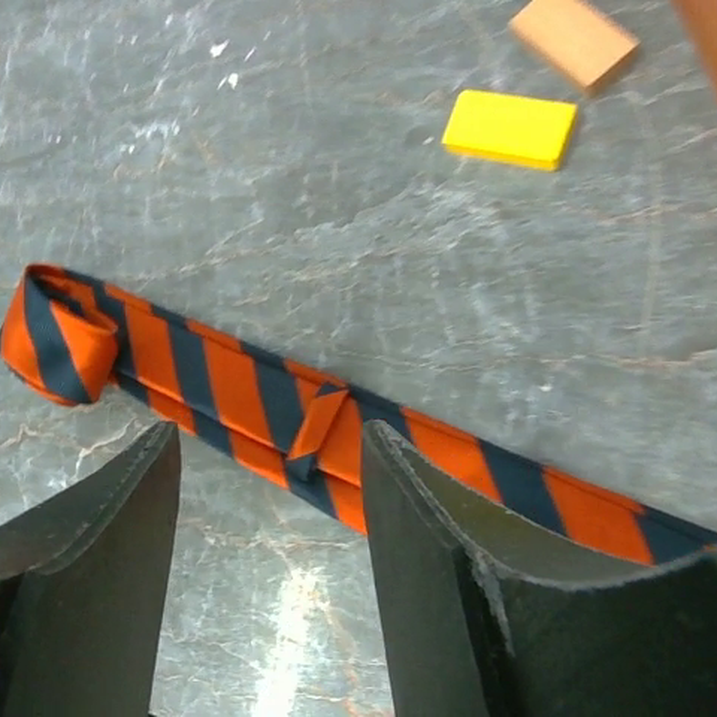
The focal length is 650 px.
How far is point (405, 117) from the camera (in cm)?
31.1
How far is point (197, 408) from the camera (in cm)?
31.6
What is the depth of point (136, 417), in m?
0.342
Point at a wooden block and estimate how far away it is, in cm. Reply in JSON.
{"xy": [562, 29], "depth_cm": 27.5}
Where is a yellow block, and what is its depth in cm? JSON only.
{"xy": [505, 127], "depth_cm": 27.8}
